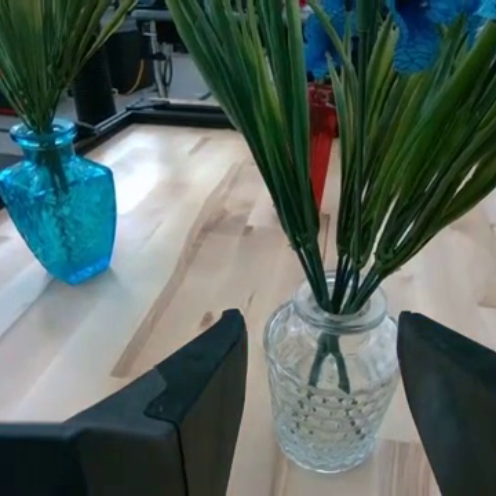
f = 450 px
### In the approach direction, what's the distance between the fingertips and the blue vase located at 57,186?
Roughly 23.3 centimetres

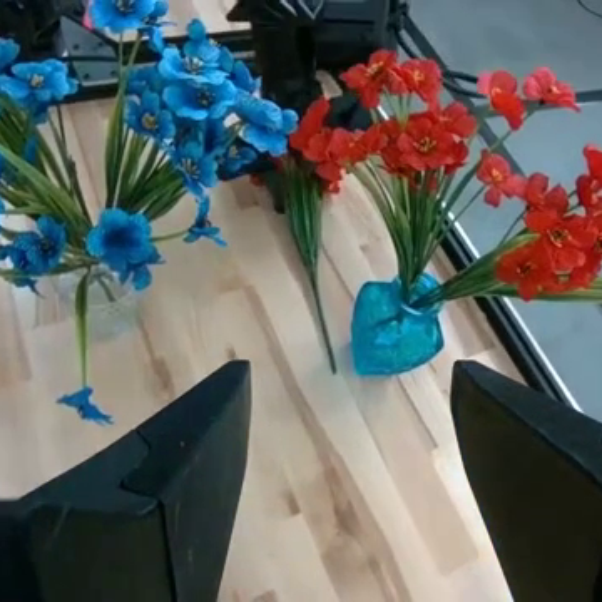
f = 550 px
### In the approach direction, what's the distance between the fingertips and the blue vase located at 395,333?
Roughly 33.0 centimetres

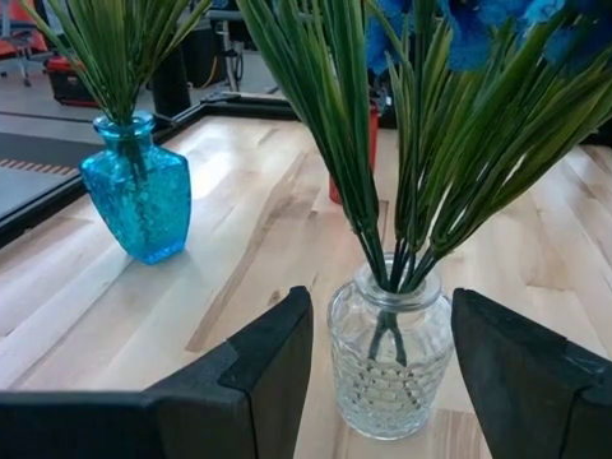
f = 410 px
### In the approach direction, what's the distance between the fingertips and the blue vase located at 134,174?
Roughly 23.3 centimetres

